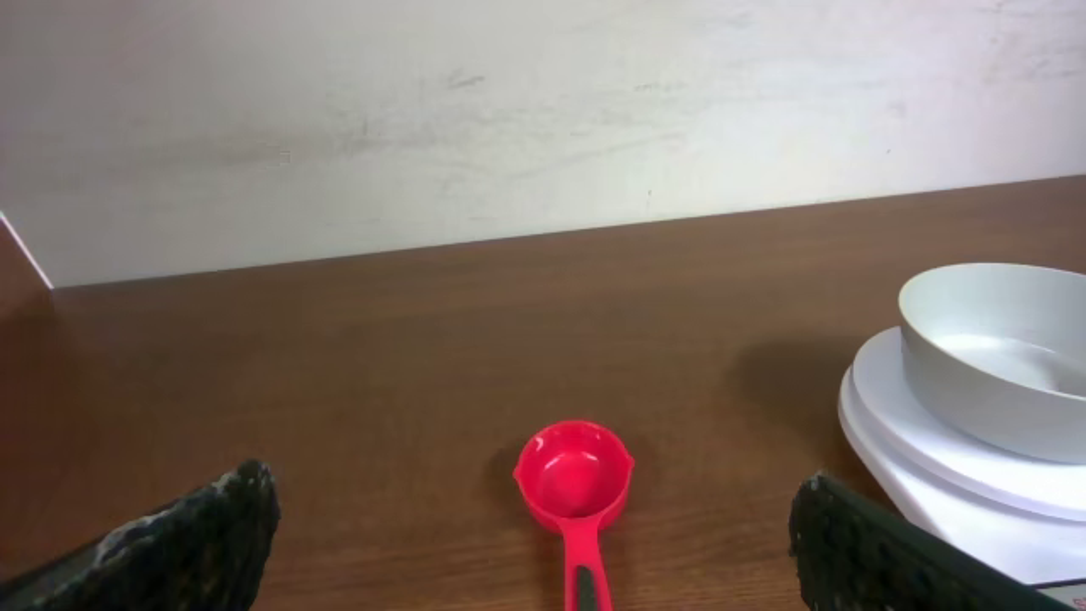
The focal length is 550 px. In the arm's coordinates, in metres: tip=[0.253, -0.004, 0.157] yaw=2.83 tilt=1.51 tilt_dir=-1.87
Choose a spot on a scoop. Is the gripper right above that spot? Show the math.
Scoop: at (574, 465)
Going straight down, the gripper lands: below the picture
Gap right in the picture ≈ 0.000 m
Gap up in the picture ≈ 0.154 m
Picture right, in the arm's axes = (cos(yaw), sin(yaw)) = (cos(2.83), sin(2.83)) = (-0.952, 0.307)
Picture up, in the arm's axes = (-sin(yaw), cos(yaw)) = (-0.307, -0.952)
Move = gap right * picture right + gap up * picture up = 0.000 * (-0.952, 0.307) + 0.154 * (-0.307, -0.952) = (-0.047, -0.147) m
Goal = tip + move = (0.253, -0.004) + (-0.047, -0.147) = (0.206, -0.151) m
Distance to move = sqrt((-0.047)^2 + (-0.147)^2) = 0.154 m
Lined up (within 0.02 m)? 0.154 >= 0.02, so no
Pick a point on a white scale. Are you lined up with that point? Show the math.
White scale: at (993, 499)
Going straight down, the gripper lands: below the picture
Gap right in the picture ≈ 0.186 m
Gap up in the picture ≈ 0.103 m
Picture right, in the arm's axes = (cos(yaw), sin(yaw)) = (cos(2.83), sin(2.83)) = (-0.952, 0.307)
Picture up, in the arm's axes = (-sin(yaw), cos(yaw)) = (-0.307, -0.952)
Move = gap right * picture right + gap up * picture up = 0.186 * (-0.952, 0.307) + 0.103 * (-0.307, -0.952) = (-0.209, -0.041) m
Goal = tip + move = (0.253, -0.004) + (-0.209, -0.041) = (0.044, -0.045) m
Distance to move = sqrt((-0.209)^2 + (-0.041)^2) = 0.213 m
Lined up (within 0.02 m)? 0.213 >= 0.02, so no
